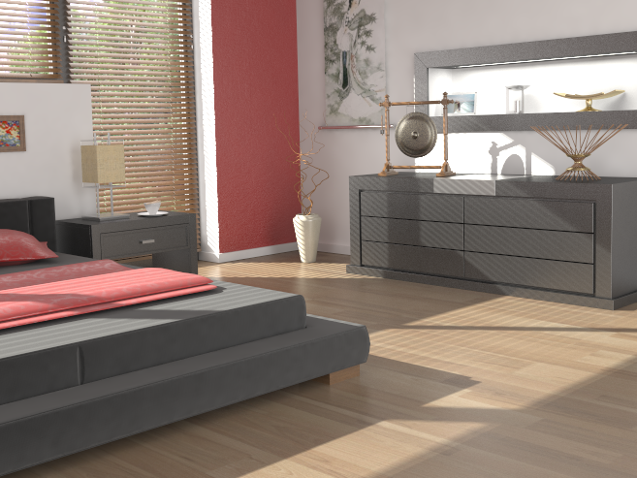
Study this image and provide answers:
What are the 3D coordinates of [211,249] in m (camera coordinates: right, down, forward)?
(-0.74, 0.07, 5.97)

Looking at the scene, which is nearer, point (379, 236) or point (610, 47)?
point (610, 47)

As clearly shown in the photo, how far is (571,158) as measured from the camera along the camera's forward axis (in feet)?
16.0

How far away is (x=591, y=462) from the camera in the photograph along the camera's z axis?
2.35 meters

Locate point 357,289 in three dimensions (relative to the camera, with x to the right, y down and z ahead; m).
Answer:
(0.22, 0.28, 4.85)

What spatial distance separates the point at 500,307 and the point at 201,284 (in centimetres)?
172

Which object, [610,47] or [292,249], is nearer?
[610,47]

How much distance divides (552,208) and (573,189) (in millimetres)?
153

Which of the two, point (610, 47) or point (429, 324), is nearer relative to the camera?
point (429, 324)

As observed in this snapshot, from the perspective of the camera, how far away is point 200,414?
2791 millimetres

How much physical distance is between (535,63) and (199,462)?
369 centimetres

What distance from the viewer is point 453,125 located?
17.7 ft

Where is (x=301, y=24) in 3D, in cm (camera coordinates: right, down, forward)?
(-13, -157, 624)

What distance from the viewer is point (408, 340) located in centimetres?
368

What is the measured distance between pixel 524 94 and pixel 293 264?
1.85 m

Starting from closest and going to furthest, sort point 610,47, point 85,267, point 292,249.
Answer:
1. point 85,267
2. point 610,47
3. point 292,249

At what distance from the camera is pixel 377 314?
4.20m

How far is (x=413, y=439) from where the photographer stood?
2.54 metres

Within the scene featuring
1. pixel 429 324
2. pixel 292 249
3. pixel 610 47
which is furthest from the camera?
pixel 292 249

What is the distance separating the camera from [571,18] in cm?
477

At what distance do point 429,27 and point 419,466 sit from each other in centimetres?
370

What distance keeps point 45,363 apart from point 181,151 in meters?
3.55

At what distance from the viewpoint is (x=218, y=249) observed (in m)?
5.92
